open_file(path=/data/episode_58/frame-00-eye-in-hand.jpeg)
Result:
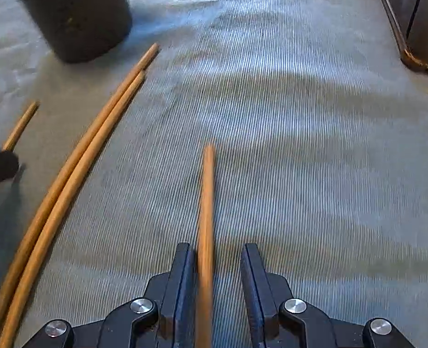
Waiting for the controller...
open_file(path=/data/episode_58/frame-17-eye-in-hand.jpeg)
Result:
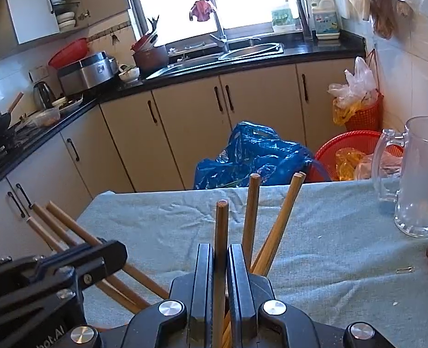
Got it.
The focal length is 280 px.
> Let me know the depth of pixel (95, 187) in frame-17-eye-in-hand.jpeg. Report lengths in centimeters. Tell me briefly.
Maybe 145.3 cm.
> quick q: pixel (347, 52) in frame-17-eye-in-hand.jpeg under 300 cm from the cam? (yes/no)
yes
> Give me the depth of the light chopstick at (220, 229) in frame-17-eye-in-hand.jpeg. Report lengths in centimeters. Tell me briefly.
Roughly 12.7 cm from the viewpoint.
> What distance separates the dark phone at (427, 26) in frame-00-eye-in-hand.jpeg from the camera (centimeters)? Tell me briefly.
I'd estimate 17.5 cm.
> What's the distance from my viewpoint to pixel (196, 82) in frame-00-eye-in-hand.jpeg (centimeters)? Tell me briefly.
It's 17.1 cm away.
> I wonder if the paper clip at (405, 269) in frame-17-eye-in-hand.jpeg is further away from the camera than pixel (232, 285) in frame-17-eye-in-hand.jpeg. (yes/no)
yes
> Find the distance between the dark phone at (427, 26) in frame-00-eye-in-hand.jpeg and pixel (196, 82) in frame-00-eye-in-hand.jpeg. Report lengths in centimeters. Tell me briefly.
Around 21.8 cm, point to point.
